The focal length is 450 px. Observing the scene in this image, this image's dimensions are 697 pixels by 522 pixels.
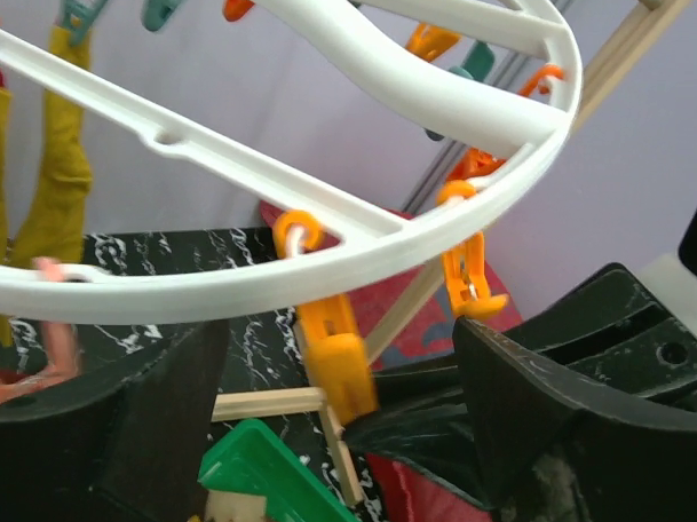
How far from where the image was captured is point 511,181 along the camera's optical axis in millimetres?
148

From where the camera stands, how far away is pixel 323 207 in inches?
5.36

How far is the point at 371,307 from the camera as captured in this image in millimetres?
665

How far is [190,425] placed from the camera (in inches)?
4.50

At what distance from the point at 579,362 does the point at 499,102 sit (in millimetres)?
101

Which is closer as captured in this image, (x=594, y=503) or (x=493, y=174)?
(x=594, y=503)

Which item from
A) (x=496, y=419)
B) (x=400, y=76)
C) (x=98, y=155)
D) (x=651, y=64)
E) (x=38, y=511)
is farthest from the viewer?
(x=651, y=64)

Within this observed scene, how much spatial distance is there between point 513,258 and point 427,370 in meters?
0.769

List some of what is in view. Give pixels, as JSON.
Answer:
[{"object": "hanger", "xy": [437, 93]}]

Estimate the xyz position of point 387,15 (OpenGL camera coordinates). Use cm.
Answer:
(5.5, 34.9, -63.5)

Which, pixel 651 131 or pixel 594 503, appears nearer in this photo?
pixel 594 503

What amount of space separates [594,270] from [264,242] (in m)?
0.578

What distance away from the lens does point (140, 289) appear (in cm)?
11.1

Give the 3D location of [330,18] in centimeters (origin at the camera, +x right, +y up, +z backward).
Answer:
(-0.8, 10.2, -18.8)

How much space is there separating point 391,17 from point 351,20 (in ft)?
1.708

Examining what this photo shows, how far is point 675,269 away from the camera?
0.182 metres

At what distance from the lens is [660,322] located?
0.165 metres

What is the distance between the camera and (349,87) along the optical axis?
0.688 metres
